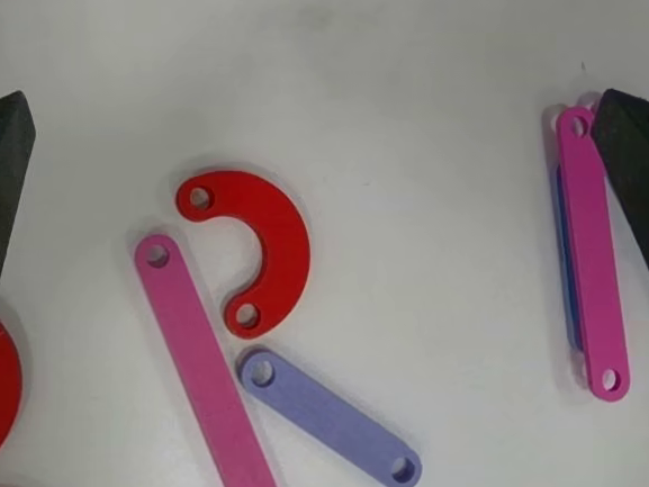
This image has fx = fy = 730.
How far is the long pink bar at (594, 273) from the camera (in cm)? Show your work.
True size ~ 13.0 cm
Edges: (574, 108), (610, 401)
Apparent size = sqrt((610 - 574)**2 + (401 - 108)**2) = 295 px
Distance from the camera = focal length * true size / apparent size = 730 * 13.0 / 295 = 32.2 cm
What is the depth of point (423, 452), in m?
0.303
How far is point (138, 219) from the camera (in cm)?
29.0
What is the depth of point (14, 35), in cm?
29.0
